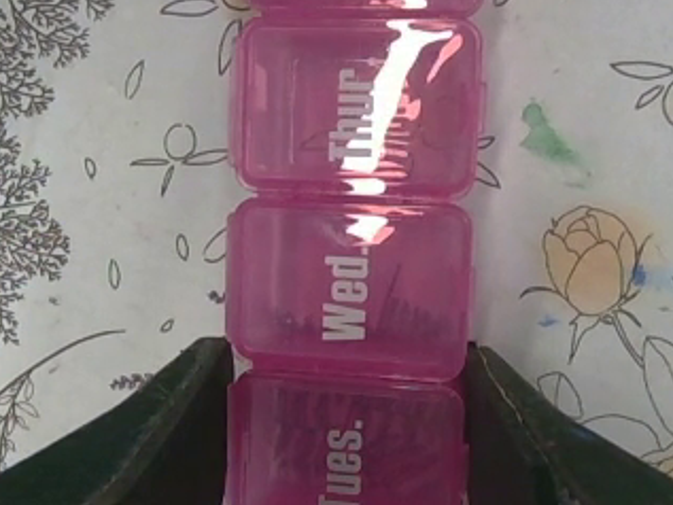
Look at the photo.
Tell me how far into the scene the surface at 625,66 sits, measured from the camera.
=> about 14.2 cm
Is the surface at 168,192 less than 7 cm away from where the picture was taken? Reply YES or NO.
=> NO
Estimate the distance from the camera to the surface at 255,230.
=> about 13.5 cm
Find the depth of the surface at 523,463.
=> about 9.4 cm
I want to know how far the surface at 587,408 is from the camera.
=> about 14.8 cm
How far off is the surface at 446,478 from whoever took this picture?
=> about 13.2 cm
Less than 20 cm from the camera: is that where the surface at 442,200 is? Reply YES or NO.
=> YES
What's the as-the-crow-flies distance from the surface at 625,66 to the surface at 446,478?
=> about 7.6 cm
